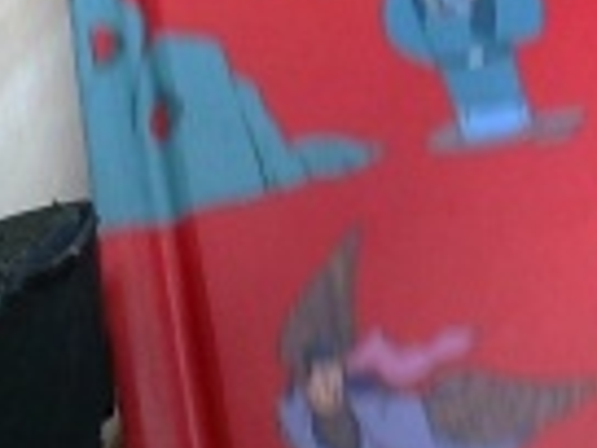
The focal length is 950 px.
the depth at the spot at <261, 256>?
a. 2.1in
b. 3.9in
b

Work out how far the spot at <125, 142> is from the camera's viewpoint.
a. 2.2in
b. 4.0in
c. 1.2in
b

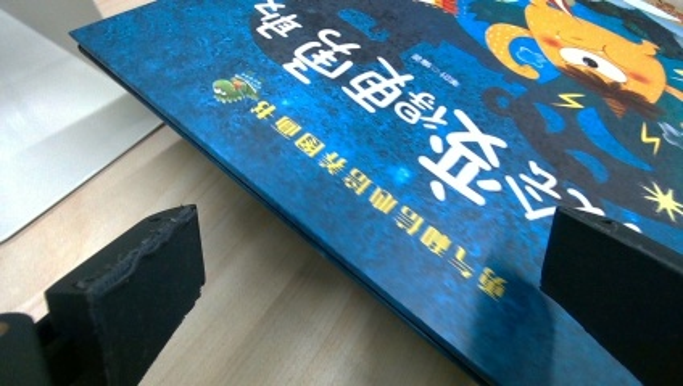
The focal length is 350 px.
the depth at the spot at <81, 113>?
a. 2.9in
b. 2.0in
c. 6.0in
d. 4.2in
c

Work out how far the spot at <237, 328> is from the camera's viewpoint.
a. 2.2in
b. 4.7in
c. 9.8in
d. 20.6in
b

